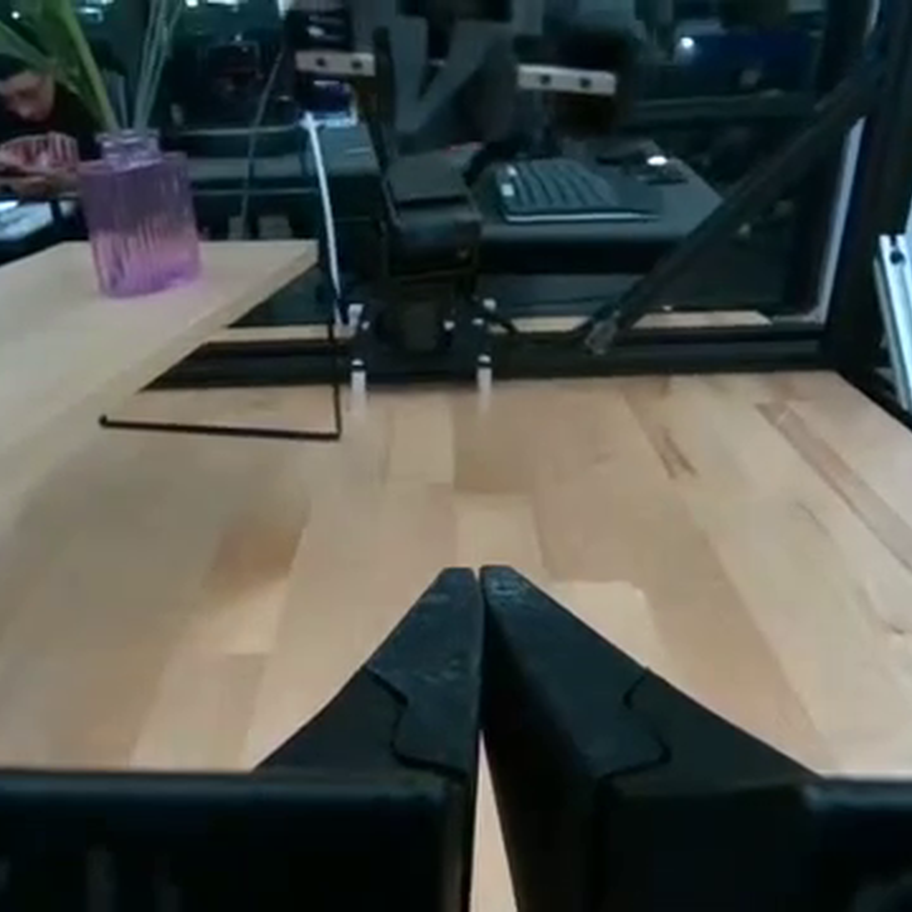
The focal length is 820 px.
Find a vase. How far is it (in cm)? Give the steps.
Position in the image: (135, 181)
Edges: (127, 133), (151, 291)
Span in the image = sqrt((151 - 127)^2 + (291 - 133)^2) = 160 px
Real span: about 8.3 cm
Depth = focal length * real span / span in the image = 820 * 8.3 / 160 = 42.5 cm
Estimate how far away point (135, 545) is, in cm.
49.4
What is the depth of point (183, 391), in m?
0.718
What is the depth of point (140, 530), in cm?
50.9
